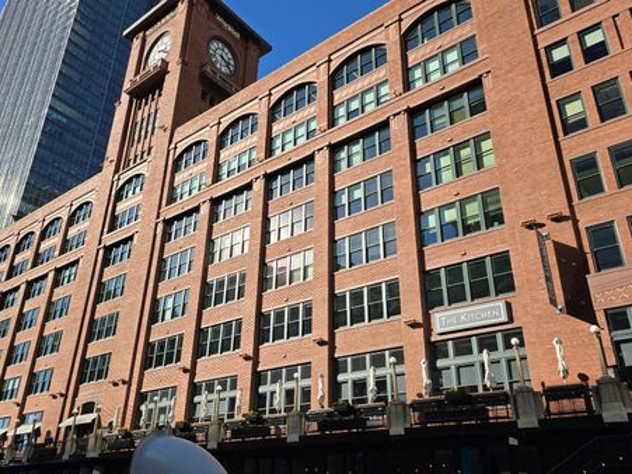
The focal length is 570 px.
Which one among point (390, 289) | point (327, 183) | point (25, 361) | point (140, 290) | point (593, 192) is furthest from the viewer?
point (25, 361)

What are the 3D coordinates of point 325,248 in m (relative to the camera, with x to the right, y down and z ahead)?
(0.51, 0.65, 31.37)

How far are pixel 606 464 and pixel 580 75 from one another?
16.6 metres

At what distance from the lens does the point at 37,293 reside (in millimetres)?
54277

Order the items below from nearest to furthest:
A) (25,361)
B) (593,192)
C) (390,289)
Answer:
(593,192) < (390,289) < (25,361)

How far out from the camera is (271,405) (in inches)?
1179

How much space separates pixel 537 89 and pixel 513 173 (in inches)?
164

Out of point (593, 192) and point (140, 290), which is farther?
point (140, 290)

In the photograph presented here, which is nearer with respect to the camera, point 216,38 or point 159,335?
point 159,335

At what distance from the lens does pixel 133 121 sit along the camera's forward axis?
52734mm

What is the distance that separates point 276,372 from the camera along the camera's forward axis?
3054cm

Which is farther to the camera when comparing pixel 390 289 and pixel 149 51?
pixel 149 51

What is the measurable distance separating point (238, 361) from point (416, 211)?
1298cm

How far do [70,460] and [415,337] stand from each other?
2315cm

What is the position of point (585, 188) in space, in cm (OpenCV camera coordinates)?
(1071, -193, 2367)

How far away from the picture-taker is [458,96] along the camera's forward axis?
3003 cm

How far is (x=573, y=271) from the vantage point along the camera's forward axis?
22.5 m

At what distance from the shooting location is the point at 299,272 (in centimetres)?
3242

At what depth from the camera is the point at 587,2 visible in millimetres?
26726

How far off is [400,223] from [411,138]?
512 centimetres

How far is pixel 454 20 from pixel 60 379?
1484 inches

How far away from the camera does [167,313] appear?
3858 centimetres

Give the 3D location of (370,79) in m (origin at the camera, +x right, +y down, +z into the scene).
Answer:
(3.25, -9.45, 34.58)
